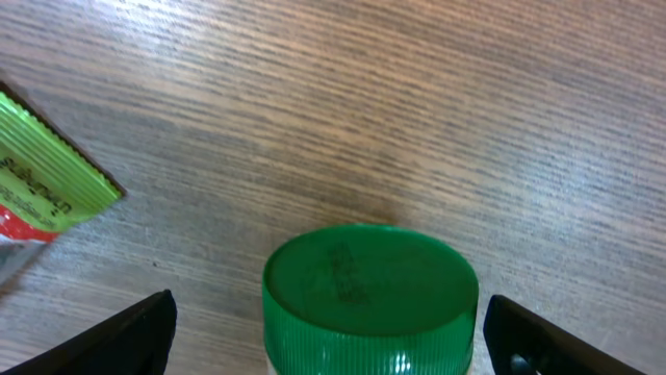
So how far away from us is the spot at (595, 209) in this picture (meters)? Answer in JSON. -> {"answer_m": 0.137}
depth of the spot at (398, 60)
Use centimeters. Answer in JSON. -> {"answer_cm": 12.1}
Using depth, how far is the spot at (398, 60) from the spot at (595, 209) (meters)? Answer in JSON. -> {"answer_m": 0.102}
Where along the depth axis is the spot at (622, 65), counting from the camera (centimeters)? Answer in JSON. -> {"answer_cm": 12.1}
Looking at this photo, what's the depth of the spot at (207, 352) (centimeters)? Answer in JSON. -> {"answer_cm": 15.9}
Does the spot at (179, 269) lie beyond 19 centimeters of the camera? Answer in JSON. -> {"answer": false}
